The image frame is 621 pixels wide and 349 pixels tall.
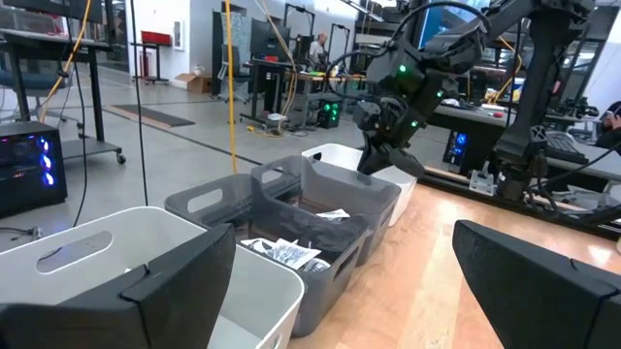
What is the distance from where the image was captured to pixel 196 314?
0.261 ft

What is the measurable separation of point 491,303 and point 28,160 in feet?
6.819

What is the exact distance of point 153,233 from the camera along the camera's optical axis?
296 millimetres

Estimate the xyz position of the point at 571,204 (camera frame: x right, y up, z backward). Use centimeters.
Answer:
(58.9, -6.0, -70.9)

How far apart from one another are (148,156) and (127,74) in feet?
9.648

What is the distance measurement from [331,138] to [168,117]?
1803 millimetres

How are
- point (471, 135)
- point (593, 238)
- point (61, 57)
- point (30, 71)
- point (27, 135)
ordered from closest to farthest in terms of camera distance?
point (593, 238), point (471, 135), point (27, 135), point (61, 57), point (30, 71)

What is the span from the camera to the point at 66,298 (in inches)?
10.20

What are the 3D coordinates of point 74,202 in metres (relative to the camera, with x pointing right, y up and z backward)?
(-1.319, -0.135, -1.716)

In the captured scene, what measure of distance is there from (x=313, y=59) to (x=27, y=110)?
8.950 feet

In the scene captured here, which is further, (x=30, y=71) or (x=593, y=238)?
(x=30, y=71)

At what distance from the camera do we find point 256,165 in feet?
8.276

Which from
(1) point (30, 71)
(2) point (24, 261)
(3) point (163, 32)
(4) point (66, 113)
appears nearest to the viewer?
(2) point (24, 261)

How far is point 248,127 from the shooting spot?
11.436ft

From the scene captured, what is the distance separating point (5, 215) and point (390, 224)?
1.929m

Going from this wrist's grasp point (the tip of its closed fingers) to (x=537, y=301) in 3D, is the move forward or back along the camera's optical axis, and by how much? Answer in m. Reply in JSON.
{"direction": "back", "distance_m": 0.038}

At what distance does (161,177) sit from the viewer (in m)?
2.068

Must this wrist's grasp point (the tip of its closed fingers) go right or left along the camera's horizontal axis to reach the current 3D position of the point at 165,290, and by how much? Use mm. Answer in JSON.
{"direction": "left", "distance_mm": 42}

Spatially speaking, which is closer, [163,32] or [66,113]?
[66,113]

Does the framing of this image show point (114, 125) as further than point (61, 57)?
Yes

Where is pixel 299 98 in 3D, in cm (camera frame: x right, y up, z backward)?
(-16.0, 91.6, -362.5)

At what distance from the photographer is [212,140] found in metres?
2.943

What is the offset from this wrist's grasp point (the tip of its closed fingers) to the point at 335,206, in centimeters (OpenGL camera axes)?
(2.7, -2.8, -41.4)

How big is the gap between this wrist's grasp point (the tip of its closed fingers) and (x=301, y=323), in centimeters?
19.1

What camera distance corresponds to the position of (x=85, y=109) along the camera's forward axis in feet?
9.581

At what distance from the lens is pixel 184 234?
28.2 centimetres

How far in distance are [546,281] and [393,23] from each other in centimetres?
463.8
